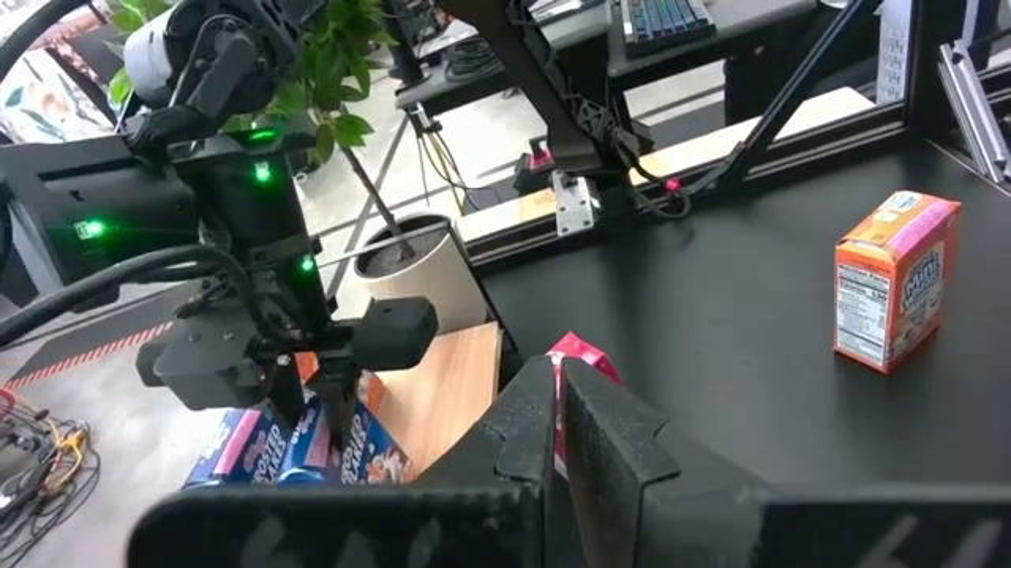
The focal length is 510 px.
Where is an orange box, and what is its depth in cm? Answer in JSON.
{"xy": [896, 251], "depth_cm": 33.4}
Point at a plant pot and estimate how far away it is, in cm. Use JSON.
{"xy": [430, 275], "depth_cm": 54.4}
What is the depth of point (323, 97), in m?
0.415
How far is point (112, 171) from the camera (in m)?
0.241
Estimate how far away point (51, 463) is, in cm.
240.8
